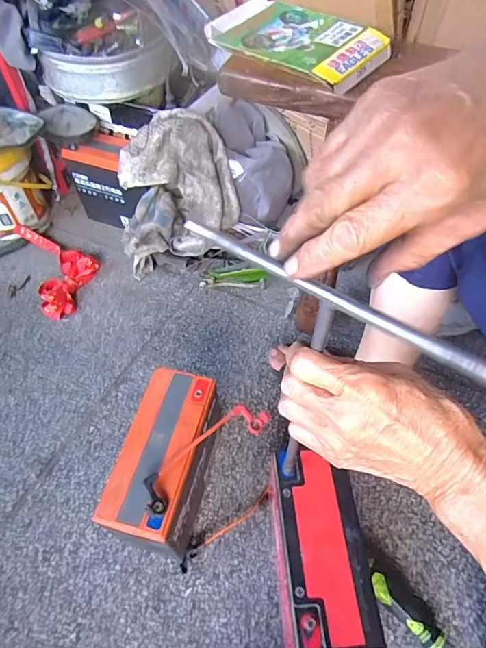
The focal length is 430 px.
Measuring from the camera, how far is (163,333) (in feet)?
2.51

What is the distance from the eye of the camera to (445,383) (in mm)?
700

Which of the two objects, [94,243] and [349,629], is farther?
[94,243]

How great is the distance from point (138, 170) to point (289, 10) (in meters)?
0.37

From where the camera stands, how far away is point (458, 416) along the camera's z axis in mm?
256

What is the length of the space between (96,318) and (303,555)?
0.56 m

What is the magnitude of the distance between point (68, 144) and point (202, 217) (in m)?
0.29

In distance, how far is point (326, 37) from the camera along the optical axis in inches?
18.50

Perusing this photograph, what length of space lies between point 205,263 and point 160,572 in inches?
21.00

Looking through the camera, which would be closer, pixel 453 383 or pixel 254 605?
pixel 254 605

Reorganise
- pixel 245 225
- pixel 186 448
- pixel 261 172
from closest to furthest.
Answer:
pixel 186 448, pixel 261 172, pixel 245 225

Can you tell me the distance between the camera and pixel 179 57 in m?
0.77

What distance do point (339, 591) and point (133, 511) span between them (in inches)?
8.18

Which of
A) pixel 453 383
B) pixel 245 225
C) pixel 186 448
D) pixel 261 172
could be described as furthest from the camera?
pixel 245 225

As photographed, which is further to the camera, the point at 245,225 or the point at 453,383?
the point at 245,225

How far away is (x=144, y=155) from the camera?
0.77 meters

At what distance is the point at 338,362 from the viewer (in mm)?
260

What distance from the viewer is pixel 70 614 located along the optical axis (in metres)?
0.52

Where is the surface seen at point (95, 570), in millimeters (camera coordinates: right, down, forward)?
(-190, 318, 550)

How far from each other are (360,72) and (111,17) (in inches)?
22.85

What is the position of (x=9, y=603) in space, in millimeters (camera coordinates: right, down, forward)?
(-291, 349, 533)

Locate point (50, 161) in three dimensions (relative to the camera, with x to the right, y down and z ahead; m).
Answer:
(-0.425, -0.360, 0.945)

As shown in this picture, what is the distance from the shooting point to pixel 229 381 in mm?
703
